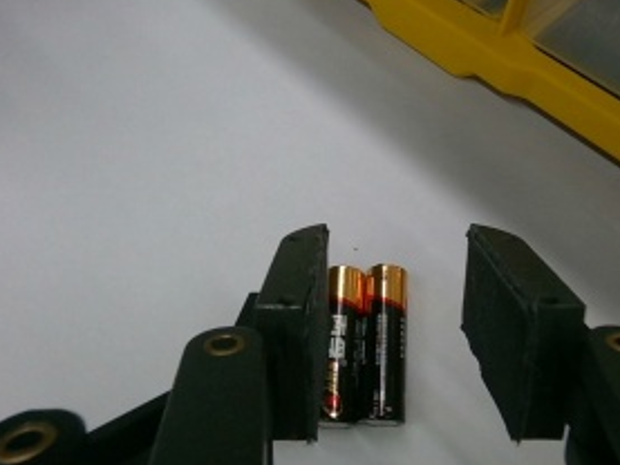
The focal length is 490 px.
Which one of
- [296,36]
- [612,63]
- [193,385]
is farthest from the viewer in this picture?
[296,36]

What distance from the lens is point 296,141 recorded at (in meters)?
0.200

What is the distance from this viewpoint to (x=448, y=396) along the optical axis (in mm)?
145

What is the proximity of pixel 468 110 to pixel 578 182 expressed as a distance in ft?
0.177

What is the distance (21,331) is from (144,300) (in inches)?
1.55

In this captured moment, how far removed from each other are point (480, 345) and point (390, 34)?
0.600 feet

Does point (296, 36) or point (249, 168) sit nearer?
point (249, 168)

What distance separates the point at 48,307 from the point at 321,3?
0.605 feet

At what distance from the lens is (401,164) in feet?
0.627

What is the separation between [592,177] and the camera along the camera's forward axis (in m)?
0.182

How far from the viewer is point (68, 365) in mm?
159

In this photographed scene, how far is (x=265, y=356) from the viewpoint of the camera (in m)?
0.070

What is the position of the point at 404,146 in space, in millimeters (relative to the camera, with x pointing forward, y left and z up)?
(195, -39, 35)

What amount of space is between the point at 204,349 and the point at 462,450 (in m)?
0.101

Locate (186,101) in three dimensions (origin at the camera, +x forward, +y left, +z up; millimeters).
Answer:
(215, 52, 56)

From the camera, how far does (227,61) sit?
22.6 cm

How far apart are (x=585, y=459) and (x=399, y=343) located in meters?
0.085

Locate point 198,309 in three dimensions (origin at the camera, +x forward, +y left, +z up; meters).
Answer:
(0.166, 0.037, -0.026)

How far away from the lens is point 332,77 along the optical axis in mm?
218

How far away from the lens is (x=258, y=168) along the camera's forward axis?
194 mm

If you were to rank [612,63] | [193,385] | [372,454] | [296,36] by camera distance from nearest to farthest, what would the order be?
[193,385], [372,454], [612,63], [296,36]

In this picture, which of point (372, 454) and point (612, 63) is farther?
point (612, 63)

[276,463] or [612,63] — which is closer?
[276,463]
